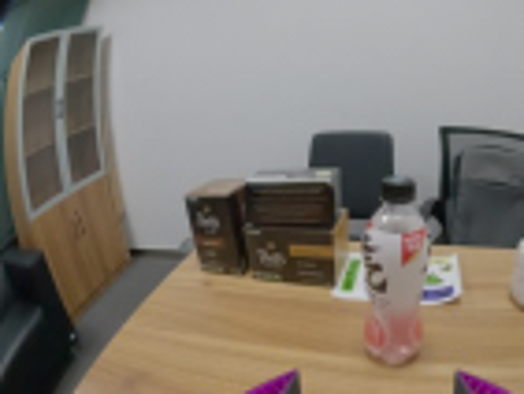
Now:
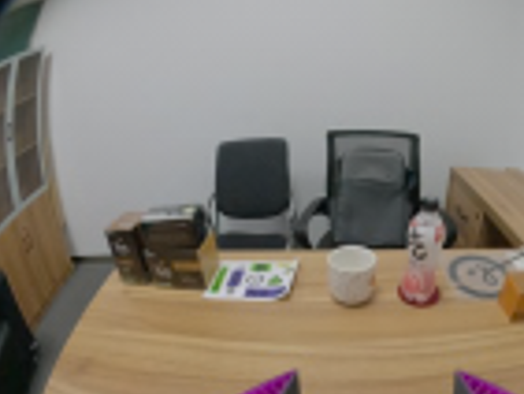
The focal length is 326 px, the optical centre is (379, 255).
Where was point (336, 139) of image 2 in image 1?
[450, 135]
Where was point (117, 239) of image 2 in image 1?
[202, 210]
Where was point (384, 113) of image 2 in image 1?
[491, 114]
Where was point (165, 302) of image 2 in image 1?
[271, 300]
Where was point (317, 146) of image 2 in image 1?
[420, 146]
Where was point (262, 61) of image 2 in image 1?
[359, 50]
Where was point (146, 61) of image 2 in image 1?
[226, 44]
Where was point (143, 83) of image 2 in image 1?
[222, 67]
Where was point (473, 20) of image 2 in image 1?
out of view
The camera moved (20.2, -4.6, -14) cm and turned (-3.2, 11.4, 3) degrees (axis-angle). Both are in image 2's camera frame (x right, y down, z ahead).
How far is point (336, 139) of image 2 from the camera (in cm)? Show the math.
In image 1: (450, 135)
Lens distortion: too large to triangulate
Estimated depth ≈ 136.4 cm
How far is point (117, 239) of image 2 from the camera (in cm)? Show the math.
In image 1: (202, 210)
Lens distortion: too large to triangulate
Estimated depth ≈ 53.5 cm
